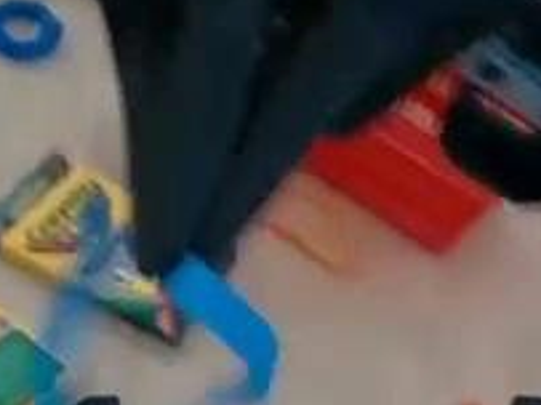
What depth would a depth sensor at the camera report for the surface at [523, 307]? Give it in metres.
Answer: 0.491
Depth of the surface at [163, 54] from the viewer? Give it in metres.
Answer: 0.155
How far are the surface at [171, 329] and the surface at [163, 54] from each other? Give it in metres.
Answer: 0.265
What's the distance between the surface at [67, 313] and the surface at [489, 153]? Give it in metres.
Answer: 0.249
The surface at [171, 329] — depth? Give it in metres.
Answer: 0.404
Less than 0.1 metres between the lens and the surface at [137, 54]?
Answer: no
